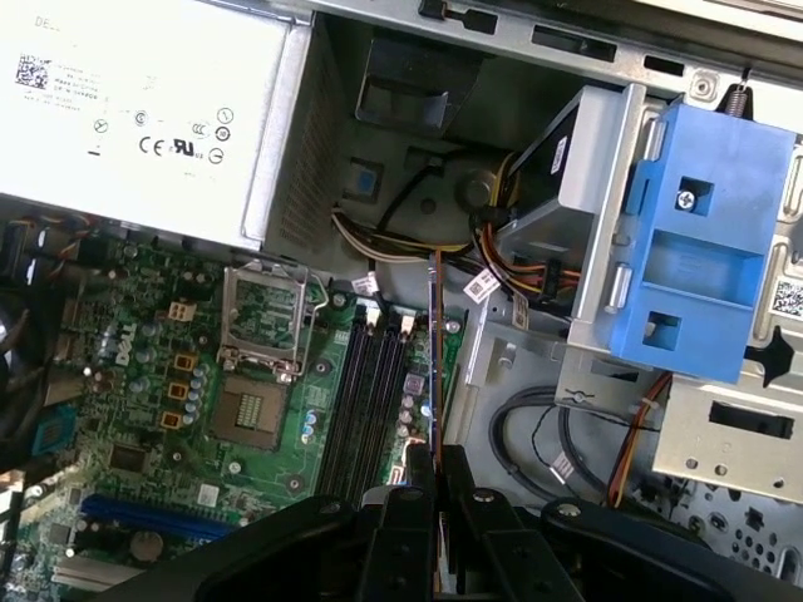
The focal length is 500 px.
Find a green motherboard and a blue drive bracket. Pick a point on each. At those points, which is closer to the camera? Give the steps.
Green motherboard: pixel (196, 433), depth ≈ 30.8 cm
Blue drive bracket: pixel (700, 207), depth ≈ 15.8 cm
Comparison: 15.8 < 30.8
Closer: blue drive bracket
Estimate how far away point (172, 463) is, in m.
0.309
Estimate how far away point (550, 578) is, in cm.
8.0
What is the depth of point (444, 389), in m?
0.313
